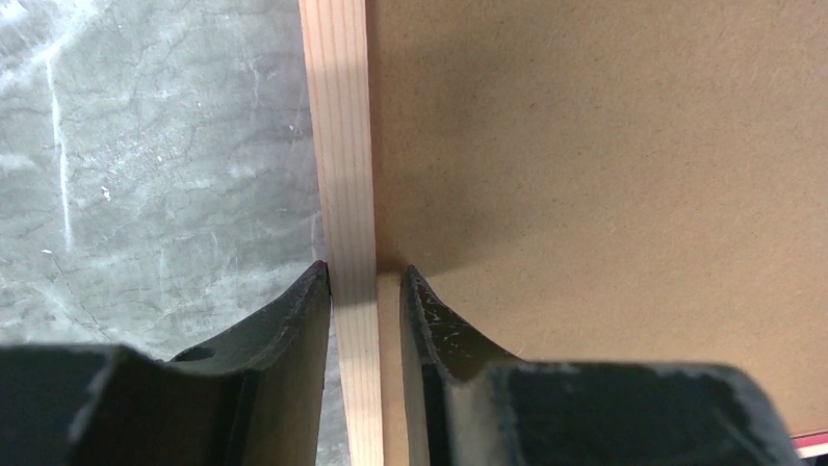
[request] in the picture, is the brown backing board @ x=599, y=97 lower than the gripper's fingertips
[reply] no
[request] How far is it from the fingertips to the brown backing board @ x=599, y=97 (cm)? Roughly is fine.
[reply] 9 centimeters
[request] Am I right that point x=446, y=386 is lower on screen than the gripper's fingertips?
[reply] yes
